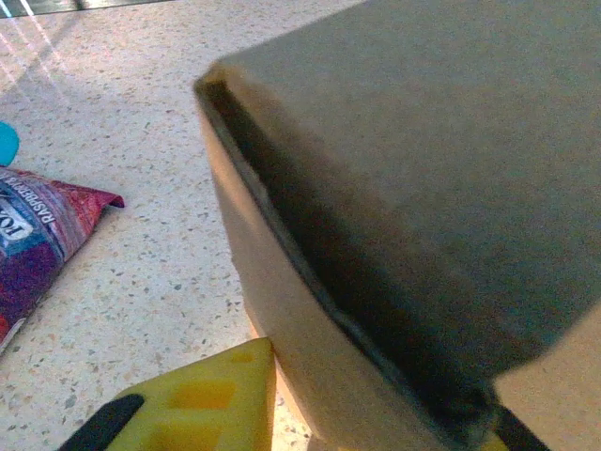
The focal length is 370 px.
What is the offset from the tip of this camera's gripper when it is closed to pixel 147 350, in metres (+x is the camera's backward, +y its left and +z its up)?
(-0.069, 0.069, -0.022)

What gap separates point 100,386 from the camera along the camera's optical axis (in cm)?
15.4

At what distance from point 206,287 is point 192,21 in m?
0.26

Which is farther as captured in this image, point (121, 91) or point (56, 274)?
point (121, 91)

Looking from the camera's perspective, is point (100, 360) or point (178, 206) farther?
point (178, 206)

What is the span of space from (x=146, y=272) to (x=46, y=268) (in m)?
0.04

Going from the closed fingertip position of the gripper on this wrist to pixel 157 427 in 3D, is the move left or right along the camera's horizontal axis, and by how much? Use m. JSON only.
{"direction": "left", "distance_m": 0.023}

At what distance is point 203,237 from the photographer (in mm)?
196

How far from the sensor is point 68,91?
27.0 cm

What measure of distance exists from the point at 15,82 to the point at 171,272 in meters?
0.22

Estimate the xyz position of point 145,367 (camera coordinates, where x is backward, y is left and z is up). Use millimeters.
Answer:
(-158, 68, -62)

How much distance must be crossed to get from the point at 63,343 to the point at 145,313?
0.04 m

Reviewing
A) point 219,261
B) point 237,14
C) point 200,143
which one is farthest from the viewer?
point 237,14

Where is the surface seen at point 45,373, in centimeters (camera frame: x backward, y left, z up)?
(-15.7, 11.1, -6.4)

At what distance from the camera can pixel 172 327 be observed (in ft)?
0.55

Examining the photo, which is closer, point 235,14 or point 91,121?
point 91,121

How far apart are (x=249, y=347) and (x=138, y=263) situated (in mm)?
126

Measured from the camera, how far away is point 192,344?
0.537 ft

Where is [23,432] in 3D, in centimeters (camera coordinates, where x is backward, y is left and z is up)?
(-14.5, 11.1, -8.3)

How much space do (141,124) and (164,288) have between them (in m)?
0.13

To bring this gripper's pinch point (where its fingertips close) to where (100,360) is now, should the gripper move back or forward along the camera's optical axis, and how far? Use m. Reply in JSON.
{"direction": "forward", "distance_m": 0.067}

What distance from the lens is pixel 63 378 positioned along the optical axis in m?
0.16

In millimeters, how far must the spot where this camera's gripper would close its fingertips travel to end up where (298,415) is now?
66

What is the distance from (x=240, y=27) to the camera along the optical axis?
31.8cm

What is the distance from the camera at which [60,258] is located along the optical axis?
17.5cm

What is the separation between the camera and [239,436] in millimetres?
53

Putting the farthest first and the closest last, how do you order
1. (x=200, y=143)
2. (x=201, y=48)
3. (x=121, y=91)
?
1. (x=201, y=48)
2. (x=121, y=91)
3. (x=200, y=143)
